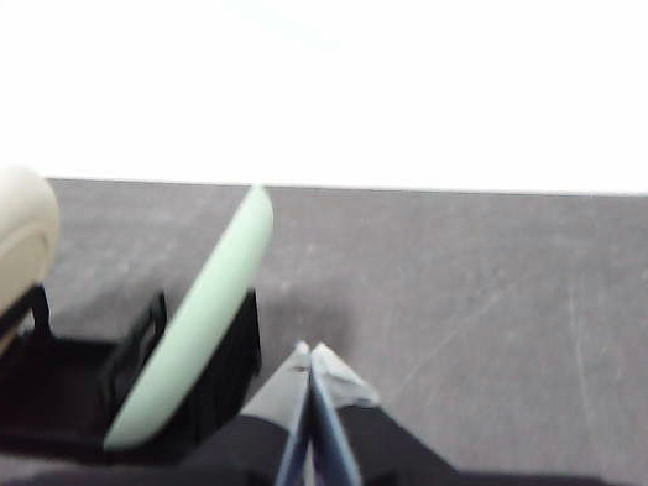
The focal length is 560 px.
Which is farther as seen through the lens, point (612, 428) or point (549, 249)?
point (549, 249)

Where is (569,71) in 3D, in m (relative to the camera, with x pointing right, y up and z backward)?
(0.307, 0.215, -0.714)

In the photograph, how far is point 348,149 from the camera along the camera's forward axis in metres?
0.791

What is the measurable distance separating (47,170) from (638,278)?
0.808m

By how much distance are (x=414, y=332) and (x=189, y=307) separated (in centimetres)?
27.6

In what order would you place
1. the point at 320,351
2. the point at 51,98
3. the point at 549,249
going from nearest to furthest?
the point at 320,351
the point at 549,249
the point at 51,98

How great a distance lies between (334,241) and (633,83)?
0.426 metres

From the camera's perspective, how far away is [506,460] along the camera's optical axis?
14.98 inches

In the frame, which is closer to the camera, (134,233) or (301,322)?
(301,322)

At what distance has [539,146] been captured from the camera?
2.496ft

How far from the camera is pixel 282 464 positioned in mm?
83

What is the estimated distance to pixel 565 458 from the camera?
38.3cm

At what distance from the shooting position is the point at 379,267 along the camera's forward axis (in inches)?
23.88

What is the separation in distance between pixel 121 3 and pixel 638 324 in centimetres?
70.6

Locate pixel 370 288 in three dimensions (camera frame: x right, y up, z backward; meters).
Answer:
(0.047, -0.047, -0.569)

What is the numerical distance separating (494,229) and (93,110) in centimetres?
57.8

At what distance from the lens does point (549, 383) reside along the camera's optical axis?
447 millimetres

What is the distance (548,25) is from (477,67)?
0.091m

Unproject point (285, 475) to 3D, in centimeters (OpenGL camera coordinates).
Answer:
(-0.6, -3.7, -8.7)

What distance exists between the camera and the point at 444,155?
78.1 cm

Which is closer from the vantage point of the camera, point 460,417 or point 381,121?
point 460,417

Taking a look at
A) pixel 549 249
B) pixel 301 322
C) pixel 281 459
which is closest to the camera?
pixel 281 459

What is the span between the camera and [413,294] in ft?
1.836
